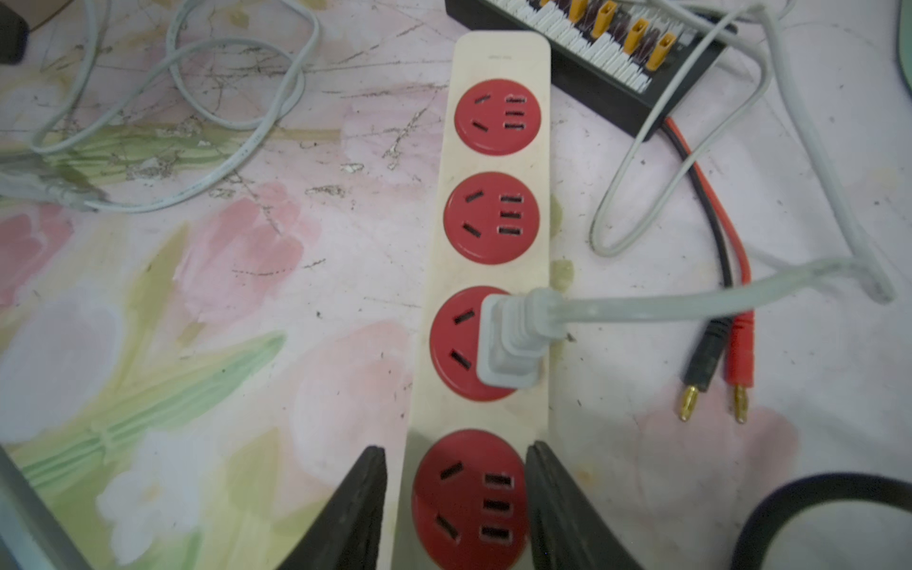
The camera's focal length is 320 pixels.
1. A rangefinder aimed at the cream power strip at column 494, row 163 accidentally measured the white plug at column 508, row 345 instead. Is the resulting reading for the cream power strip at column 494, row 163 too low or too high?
too low
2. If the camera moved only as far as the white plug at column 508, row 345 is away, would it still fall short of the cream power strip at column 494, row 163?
yes
